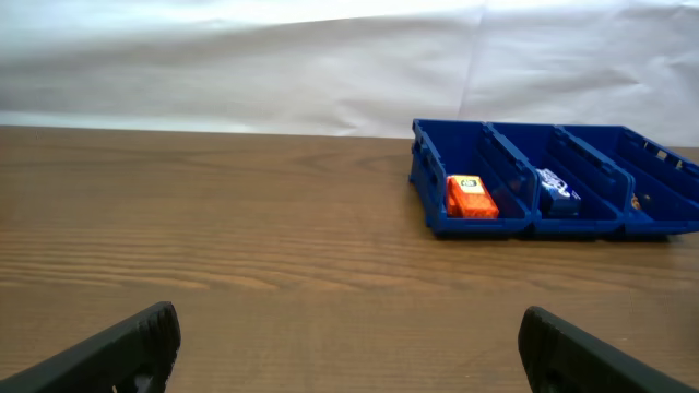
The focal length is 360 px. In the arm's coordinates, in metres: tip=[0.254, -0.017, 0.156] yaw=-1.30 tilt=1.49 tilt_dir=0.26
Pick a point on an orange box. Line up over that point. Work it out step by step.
Orange box: pixel (470, 201)
Where the gripper would land: below the picture
Offset right in the picture ≈ 0.125 m
Offset up in the picture ≈ 0.261 m
Picture right, in the arm's axes = (cos(yaw), sin(yaw)) = (cos(-1.30), sin(-1.30)) = (0.267, -0.964)
Picture up, in the arm's axes = (-sin(yaw), cos(yaw)) = (0.964, 0.267)
Move = offset right × picture right + offset up × picture up = 0.125 × (0.267, -0.964) + 0.261 × (0.964, 0.267) = (0.285, -0.051) m
New position = tip + move = (0.254, -0.017) + (0.285, -0.051) = (0.539, -0.068) m
Length of the move = √(0.285² + (-0.051)²) = 0.290 m
Lined up to begin with (within 0.02 m)? 0.290 ≥ 0.02, so no
